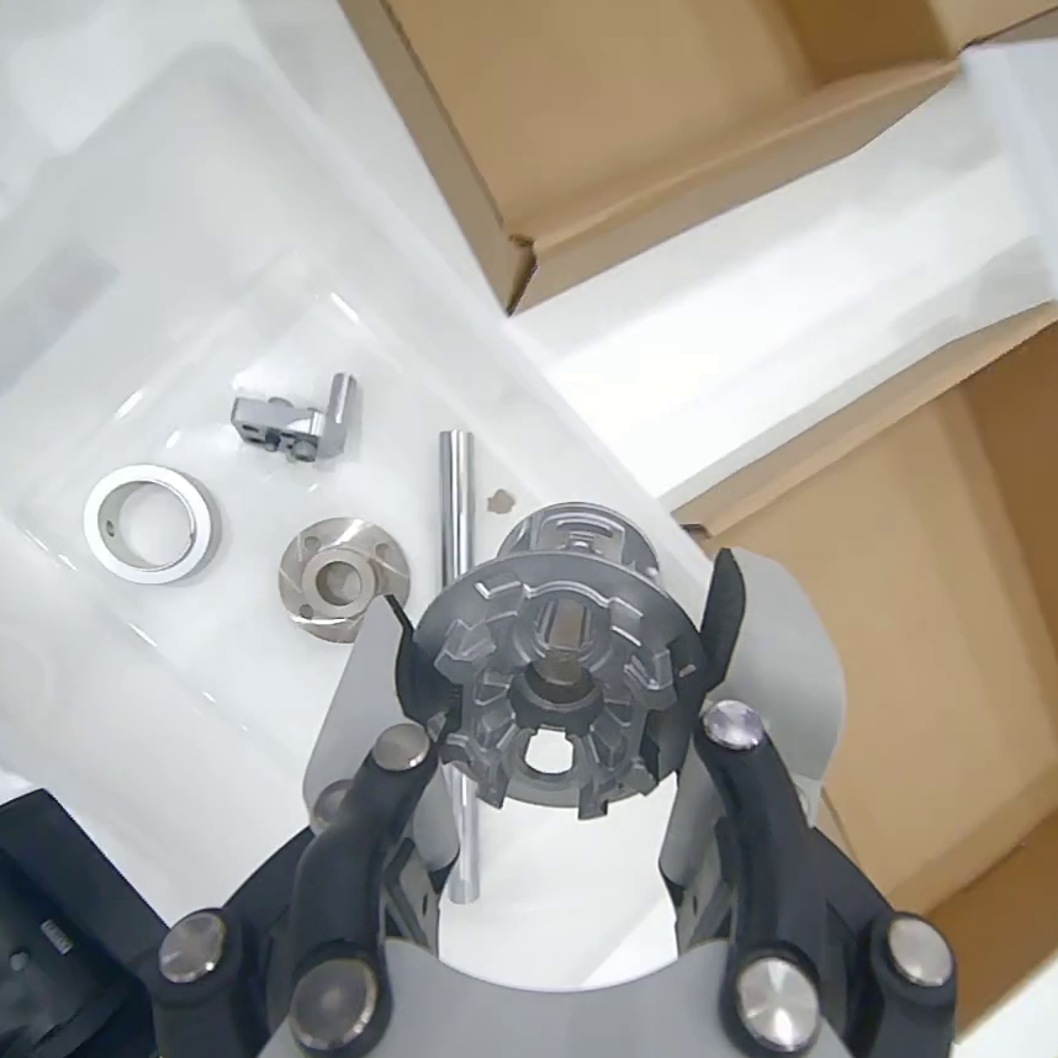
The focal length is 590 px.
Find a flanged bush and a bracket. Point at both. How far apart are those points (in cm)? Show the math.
Flanged bush: pixel (343, 578), depth ≈ 26.7 cm
Bracket: pixel (292, 422), depth ≈ 24.8 cm
Gap in the image plane ≈ 6.8 cm
Depth gap = 26.7 − 24.8 = 1.9 cm
Distance = √(gap in the image plane² + depth gap²) = √(6.8² + 1.9²) = 7.1 cm
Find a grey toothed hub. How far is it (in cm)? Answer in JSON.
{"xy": [550, 609], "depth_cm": 11.0}
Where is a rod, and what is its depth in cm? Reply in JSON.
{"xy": [454, 513], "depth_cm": 28.0}
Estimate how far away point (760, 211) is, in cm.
30.6
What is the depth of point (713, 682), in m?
0.102
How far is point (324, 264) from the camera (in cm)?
25.9
